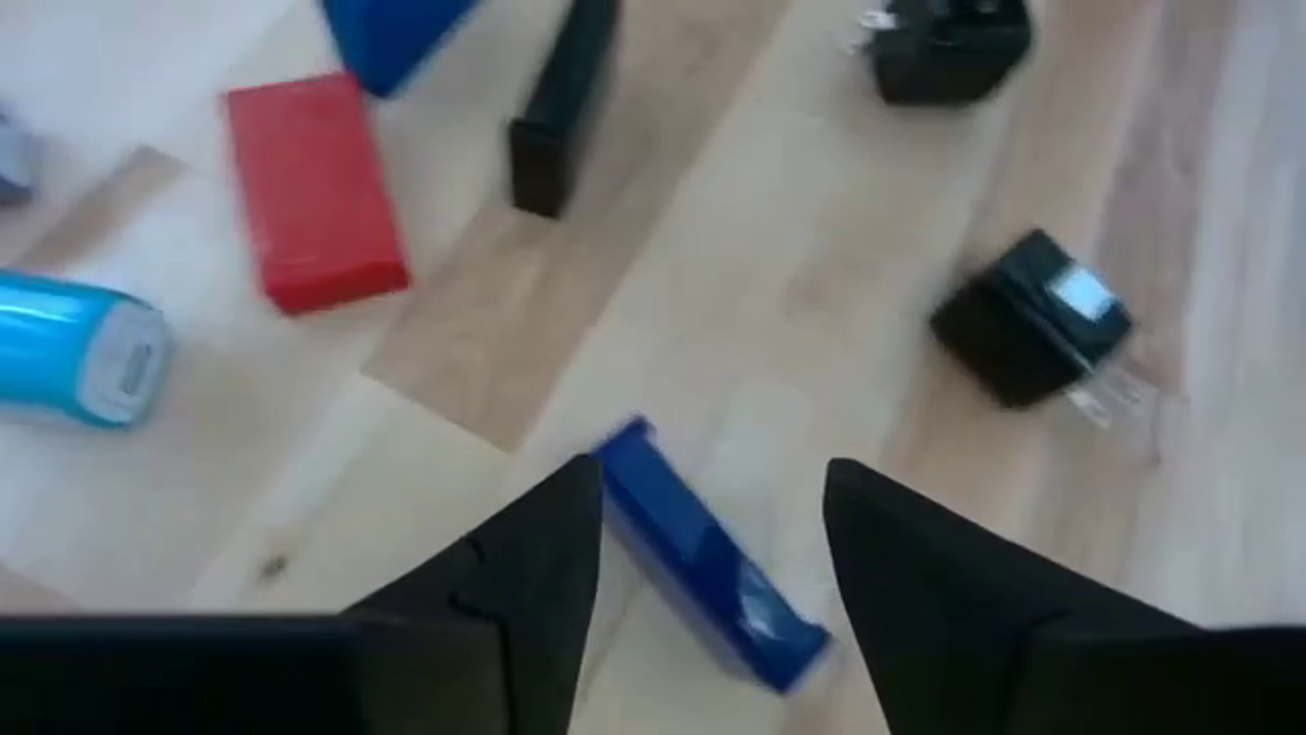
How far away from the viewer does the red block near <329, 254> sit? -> Its depth is about 6.5 in.
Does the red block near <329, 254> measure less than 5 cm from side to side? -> yes
